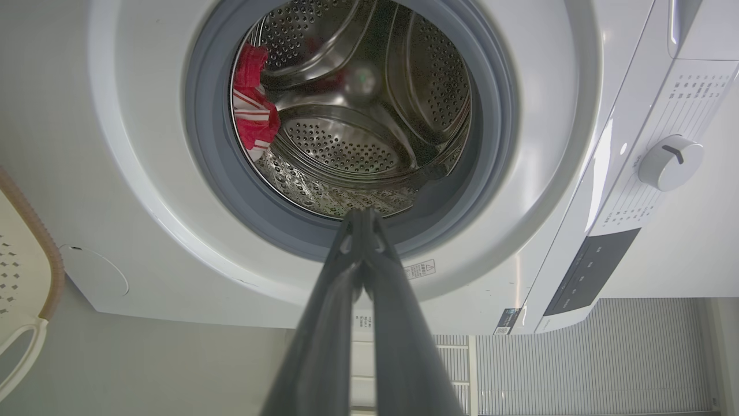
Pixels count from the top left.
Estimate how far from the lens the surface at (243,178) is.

roughly 14.9 inches

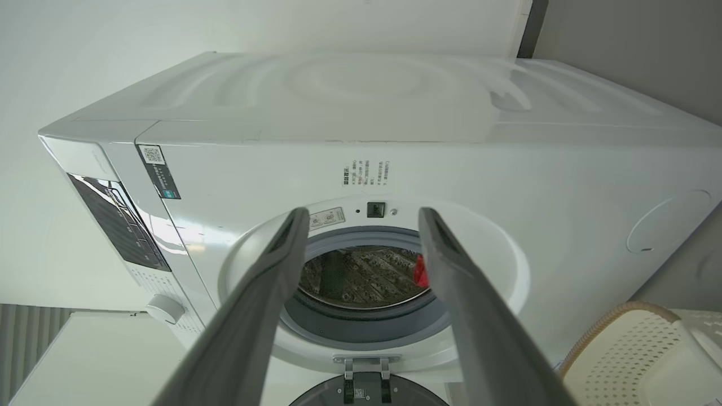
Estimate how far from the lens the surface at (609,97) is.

roughly 17.4 inches

